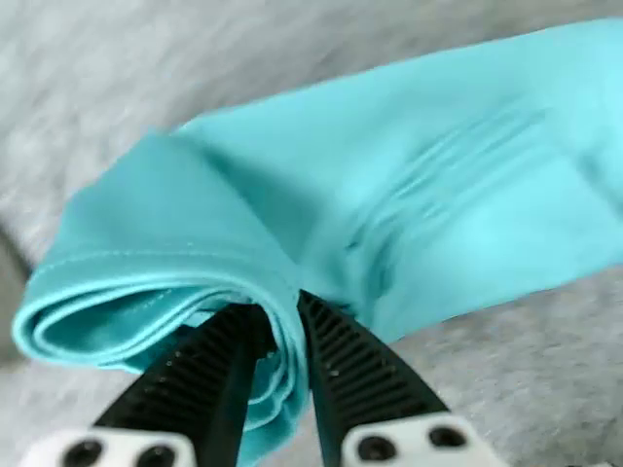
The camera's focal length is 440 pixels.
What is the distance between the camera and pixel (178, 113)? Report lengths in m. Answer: 0.209m.
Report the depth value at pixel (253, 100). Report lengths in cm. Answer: 20.9cm.
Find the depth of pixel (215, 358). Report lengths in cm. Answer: 9.9cm.
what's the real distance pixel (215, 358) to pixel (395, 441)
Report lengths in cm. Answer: 4.4cm.
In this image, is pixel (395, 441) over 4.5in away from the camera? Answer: No.
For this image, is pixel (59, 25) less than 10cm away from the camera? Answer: No.
